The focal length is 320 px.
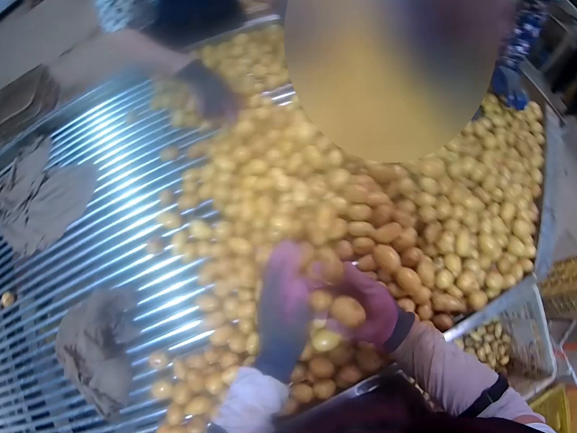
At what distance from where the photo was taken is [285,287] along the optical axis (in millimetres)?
390

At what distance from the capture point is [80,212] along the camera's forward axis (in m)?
0.67

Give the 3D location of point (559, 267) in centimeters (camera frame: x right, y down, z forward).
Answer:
(122.9, 21.9, 107.1)

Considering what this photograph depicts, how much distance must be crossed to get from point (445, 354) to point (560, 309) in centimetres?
100.6

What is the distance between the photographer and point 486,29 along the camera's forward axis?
0.68 meters

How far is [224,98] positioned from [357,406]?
0.68m

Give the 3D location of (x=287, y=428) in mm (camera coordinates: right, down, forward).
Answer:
(-5, 317, 409)

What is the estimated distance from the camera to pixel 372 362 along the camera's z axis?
491mm

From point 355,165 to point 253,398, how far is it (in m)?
0.49

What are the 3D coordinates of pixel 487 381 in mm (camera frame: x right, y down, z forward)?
(264, 220, 330)

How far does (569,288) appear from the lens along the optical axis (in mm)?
876

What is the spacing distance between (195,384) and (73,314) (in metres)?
0.33

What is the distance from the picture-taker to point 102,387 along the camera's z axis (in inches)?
20.26

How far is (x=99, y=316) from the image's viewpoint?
573mm

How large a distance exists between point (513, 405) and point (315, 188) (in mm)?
508

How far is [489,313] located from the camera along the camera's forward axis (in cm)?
52.0

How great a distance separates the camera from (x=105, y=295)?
0.60 meters
